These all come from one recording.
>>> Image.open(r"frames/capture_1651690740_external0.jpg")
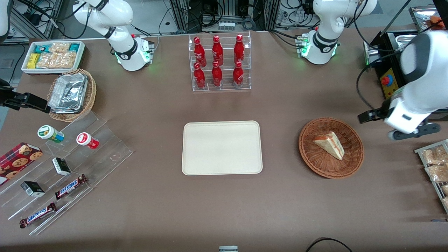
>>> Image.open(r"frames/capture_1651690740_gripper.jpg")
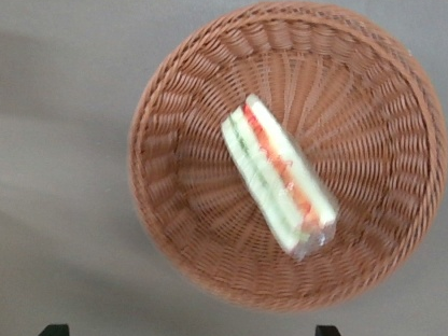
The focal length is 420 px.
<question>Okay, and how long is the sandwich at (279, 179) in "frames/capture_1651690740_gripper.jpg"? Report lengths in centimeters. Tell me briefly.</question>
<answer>Roughly 15.0 cm at its longest.</answer>
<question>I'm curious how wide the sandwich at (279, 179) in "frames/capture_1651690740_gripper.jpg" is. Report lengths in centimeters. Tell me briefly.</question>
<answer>Best guess: 5.5 cm.</answer>
